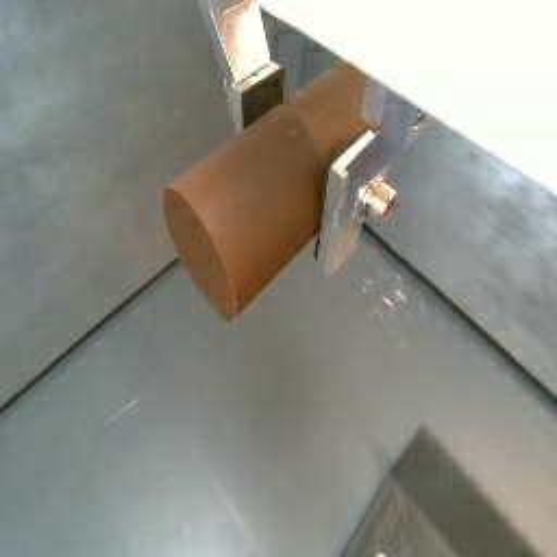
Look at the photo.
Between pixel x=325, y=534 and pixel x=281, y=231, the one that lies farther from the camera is pixel x=325, y=534.
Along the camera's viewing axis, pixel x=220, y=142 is 14.6 inches out.
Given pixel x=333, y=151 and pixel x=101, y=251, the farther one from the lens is pixel x=101, y=251.
